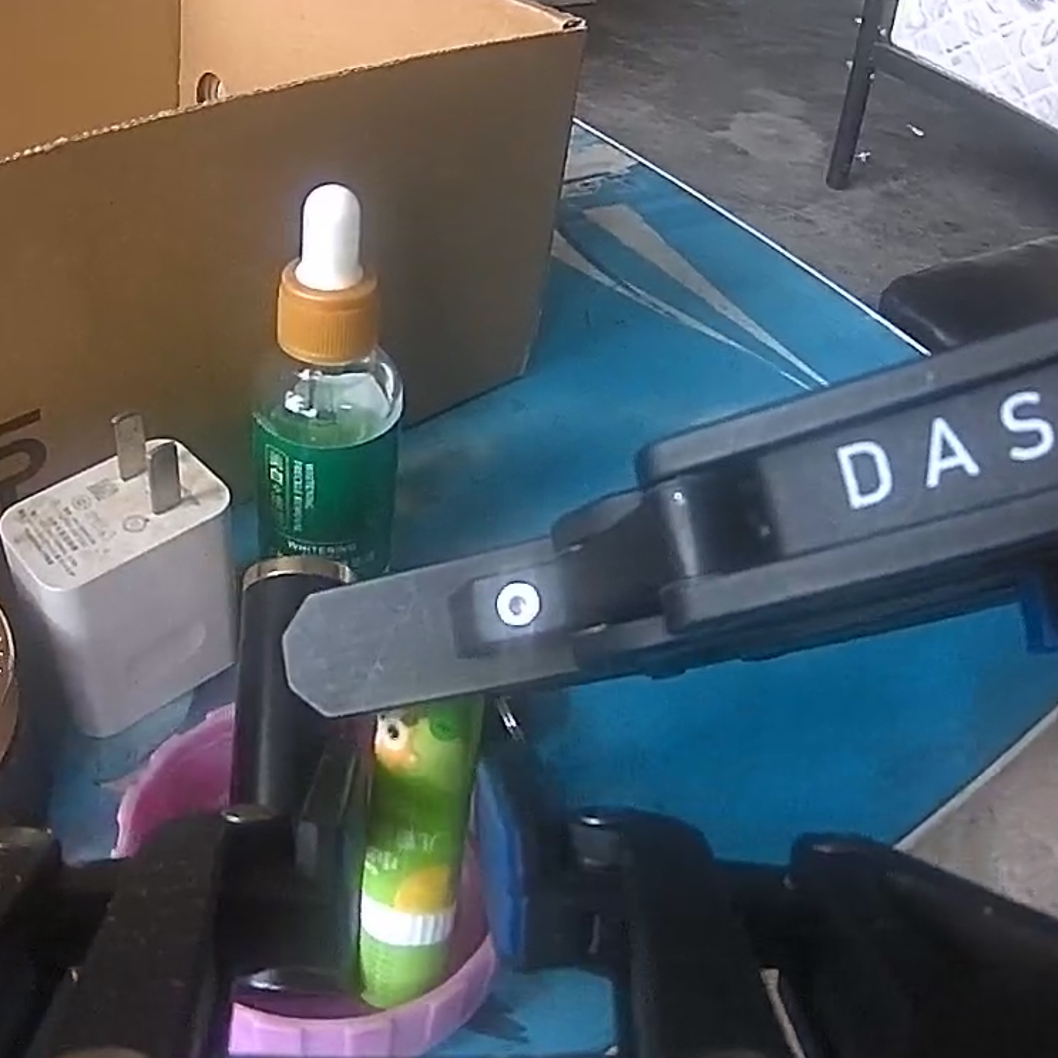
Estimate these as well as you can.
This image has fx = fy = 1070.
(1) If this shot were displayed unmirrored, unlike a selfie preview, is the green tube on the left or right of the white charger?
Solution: Right
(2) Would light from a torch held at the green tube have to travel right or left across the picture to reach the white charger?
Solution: Left
